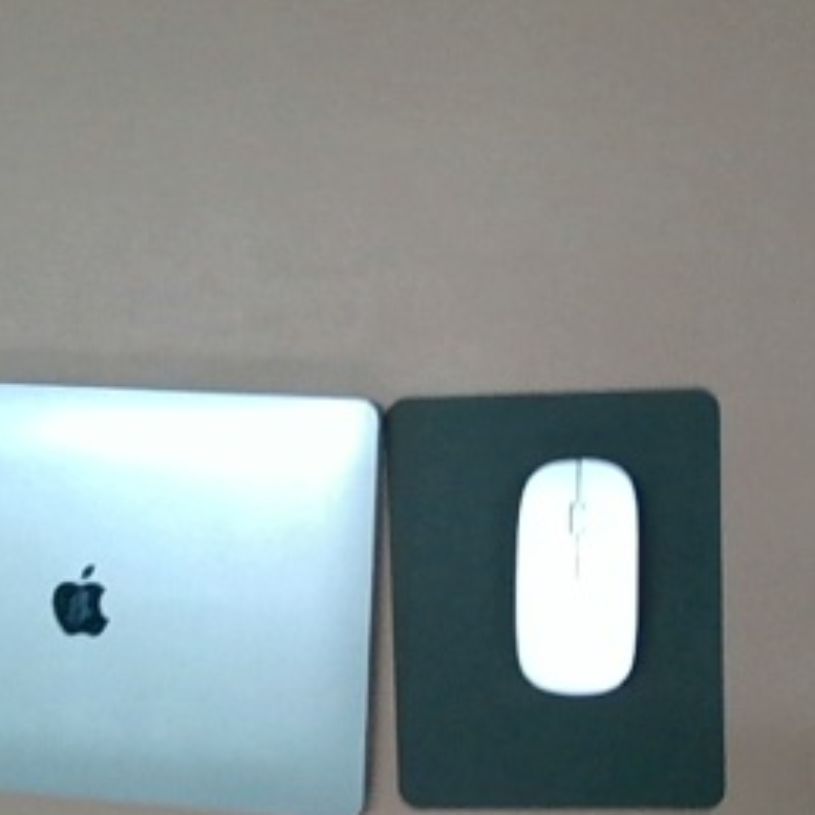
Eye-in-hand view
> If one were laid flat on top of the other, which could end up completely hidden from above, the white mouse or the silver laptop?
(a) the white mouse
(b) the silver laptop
a
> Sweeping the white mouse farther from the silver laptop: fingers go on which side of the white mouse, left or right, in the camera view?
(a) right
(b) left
b
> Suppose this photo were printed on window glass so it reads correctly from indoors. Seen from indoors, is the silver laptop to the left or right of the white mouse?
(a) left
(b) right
a
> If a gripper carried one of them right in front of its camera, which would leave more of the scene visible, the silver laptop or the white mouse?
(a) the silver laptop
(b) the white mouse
b
